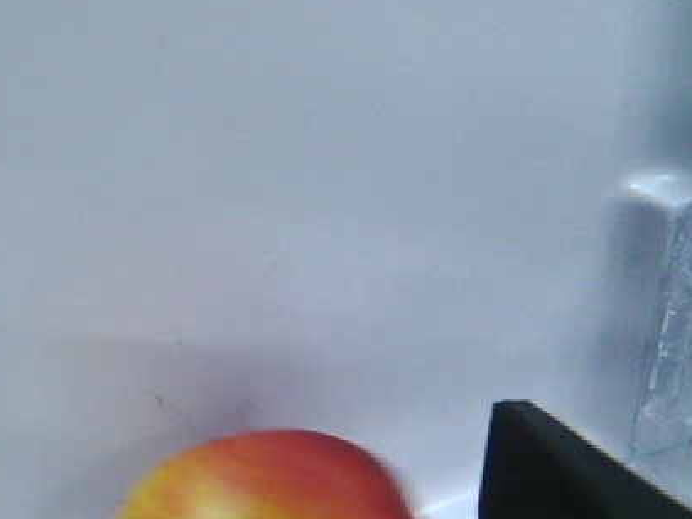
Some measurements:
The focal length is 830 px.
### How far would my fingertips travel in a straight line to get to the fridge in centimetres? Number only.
7.9

